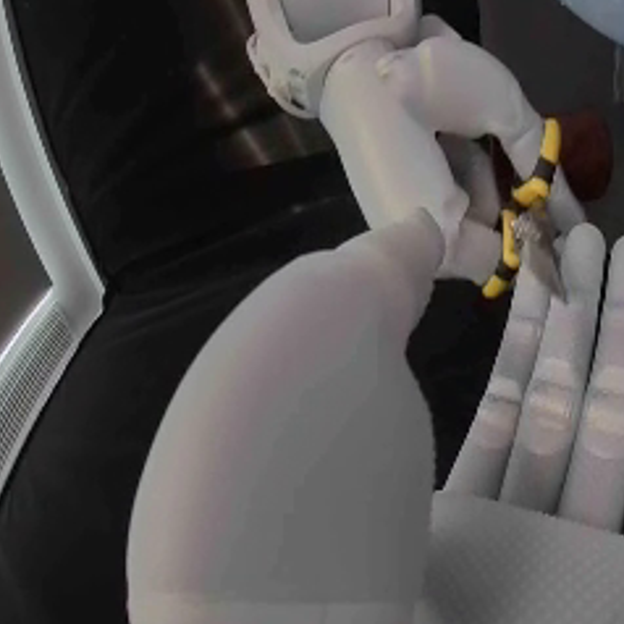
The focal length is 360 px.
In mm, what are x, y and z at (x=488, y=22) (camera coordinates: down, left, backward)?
(-424, -286, -502)

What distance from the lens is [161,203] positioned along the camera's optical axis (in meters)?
1.335

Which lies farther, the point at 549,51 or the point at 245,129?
the point at 245,129

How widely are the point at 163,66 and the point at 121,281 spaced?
717 millimetres

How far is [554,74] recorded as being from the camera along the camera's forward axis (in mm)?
329

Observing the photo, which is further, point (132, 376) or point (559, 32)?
point (132, 376)

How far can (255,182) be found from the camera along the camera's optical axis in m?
1.286

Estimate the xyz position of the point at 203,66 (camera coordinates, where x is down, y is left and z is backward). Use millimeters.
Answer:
(-658, 405, -1131)

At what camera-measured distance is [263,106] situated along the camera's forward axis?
1179 millimetres

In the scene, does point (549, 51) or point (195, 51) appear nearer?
point (549, 51)

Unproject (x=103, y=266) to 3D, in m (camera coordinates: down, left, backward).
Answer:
(-0.156, 0.909, -1.459)

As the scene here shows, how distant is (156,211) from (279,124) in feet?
1.796

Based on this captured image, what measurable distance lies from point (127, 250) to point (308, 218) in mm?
780

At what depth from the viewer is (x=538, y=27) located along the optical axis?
33.8 cm

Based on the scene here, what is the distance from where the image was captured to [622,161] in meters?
0.234

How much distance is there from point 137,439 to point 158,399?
0.104 metres

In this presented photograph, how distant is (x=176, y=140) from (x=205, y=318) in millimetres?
545

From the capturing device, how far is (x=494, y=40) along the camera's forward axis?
50.3cm

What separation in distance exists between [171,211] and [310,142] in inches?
22.43

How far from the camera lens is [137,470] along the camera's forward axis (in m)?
0.794

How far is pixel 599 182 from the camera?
0.261 meters
